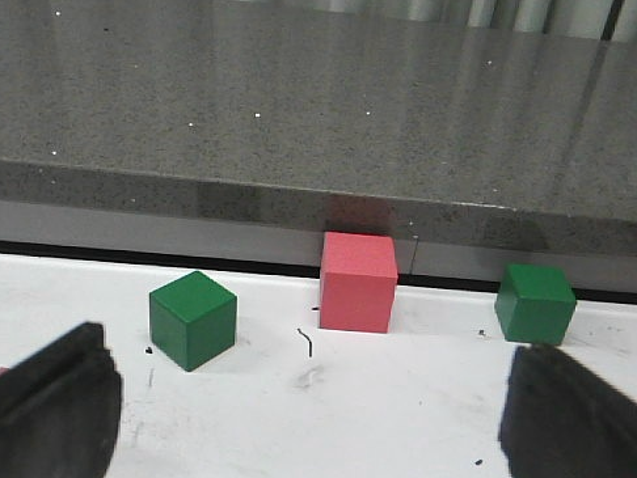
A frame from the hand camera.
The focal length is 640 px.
**Question:** Guess how far point (28, 469) is from the lens.
**Answer:** 8.3 cm

**Question:** Would you say point (83, 396) lies more than 7 cm from where the camera is? True or false?
**Answer:** true

**Question:** i need the depth for point (151, 377)
**Answer:** 48.0 cm

**Question:** camera to point (307, 223) distance pls
**Answer:** 57.1 cm

**Question:** how far away is point (361, 144) from the camera in this shot
**Answer:** 63.6 cm

**Question:** What's the distance to point (173, 143) from the camera position?
**Answer:** 59.9 cm

**Question:** Point (151, 377) from point (307, 223), distance?
**Answer:** 18.6 cm

